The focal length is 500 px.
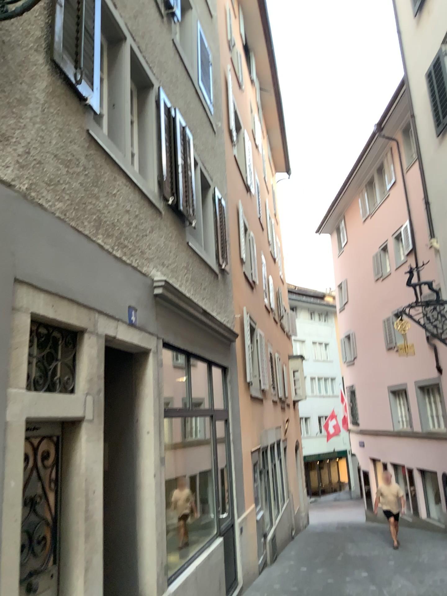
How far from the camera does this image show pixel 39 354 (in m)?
3.04

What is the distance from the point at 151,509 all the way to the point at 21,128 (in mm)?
3232

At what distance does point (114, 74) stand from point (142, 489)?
3.74 meters

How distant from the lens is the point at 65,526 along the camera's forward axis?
3074mm

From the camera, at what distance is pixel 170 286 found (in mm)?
4922

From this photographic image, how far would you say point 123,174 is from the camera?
4.32 m

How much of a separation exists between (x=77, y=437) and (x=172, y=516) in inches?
70.2

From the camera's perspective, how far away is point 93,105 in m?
3.70

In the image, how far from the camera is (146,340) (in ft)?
14.3

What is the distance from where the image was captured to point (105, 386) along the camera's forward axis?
443 cm

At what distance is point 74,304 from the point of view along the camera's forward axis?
331 cm

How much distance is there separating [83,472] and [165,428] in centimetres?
146

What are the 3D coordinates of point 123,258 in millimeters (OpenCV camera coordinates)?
(-832, -312, 4098)

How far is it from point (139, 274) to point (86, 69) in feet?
5.45

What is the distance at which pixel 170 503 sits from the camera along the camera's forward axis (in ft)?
14.9

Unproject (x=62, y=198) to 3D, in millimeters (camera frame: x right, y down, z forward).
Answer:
(-1062, -647, 3270)

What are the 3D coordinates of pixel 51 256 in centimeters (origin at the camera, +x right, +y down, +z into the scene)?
(-107, -25, 308)
